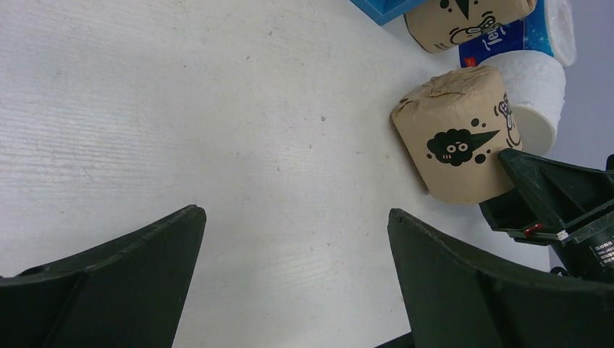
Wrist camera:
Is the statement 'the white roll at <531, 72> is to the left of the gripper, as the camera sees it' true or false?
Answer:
false
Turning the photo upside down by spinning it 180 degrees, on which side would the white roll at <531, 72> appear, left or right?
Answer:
left
